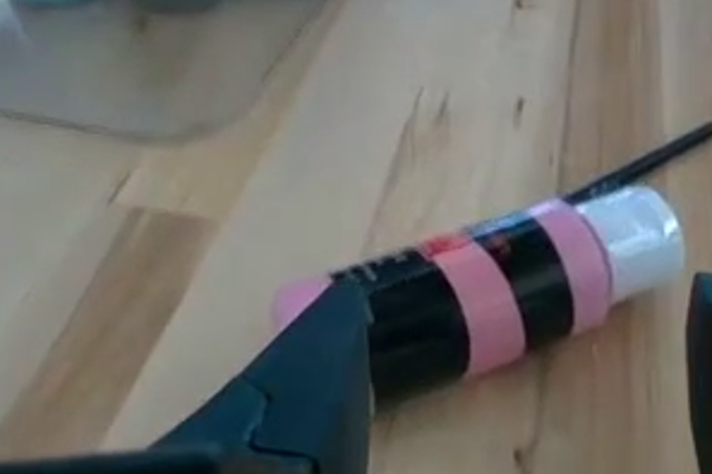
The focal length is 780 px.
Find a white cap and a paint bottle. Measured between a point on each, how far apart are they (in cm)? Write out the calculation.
White cap: pixel (634, 219), depth ~ 19.7 cm
Paint bottle: pixel (507, 286), depth ~ 17.9 cm
Offset across the image ~ 3.7 cm
Depth offset = 19.7 - 17.9 = 1.8 cm
Distance = sqrt(offset across the image**2 + depth offset**2) = sqrt(3.7**2 + 1.8**2) = 4.1 cm
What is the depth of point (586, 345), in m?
0.200
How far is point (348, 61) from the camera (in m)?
0.301
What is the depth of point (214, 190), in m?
0.246
